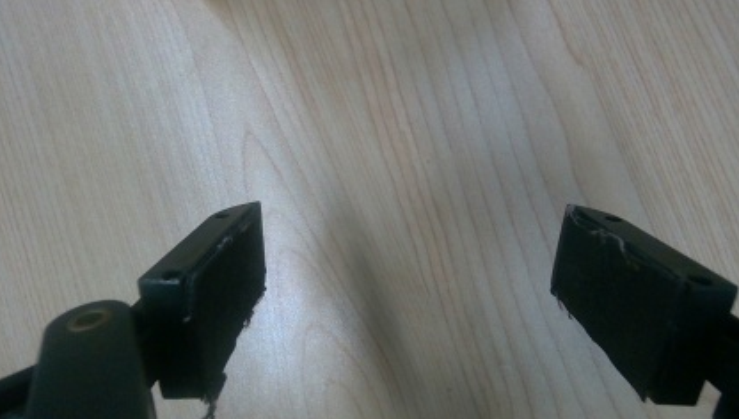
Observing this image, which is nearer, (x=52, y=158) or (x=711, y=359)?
(x=711, y=359)

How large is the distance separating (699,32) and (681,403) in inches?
5.81

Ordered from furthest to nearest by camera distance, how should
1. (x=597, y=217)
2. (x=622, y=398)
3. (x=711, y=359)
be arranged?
(x=622, y=398), (x=597, y=217), (x=711, y=359)

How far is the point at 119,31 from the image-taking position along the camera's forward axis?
0.494 ft

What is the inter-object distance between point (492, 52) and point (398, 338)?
114 mm

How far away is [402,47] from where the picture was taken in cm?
14.8

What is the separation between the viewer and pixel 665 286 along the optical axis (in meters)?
0.065

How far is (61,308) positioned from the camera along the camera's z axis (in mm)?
143

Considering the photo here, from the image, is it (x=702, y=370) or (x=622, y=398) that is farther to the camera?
(x=622, y=398)

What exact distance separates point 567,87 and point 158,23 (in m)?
0.160

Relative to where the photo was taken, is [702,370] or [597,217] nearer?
[702,370]

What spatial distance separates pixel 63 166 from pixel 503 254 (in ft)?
0.559

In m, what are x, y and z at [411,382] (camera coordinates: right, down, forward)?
(0.015, 0.063, 0.140)

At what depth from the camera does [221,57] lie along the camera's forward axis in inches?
5.87

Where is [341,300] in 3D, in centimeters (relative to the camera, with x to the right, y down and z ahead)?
(-1.0, 3.4, 14.2)

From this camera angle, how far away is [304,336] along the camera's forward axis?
0.465ft

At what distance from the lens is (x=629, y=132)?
145mm

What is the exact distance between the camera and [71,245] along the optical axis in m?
0.145

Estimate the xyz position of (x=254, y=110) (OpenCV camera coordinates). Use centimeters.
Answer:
(-4.4, -3.8, 14.8)

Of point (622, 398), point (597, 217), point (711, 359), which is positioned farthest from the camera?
point (622, 398)

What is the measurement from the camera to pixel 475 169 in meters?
0.145

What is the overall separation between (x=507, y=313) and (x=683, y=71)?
0.114 m

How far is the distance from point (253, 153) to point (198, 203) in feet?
0.092
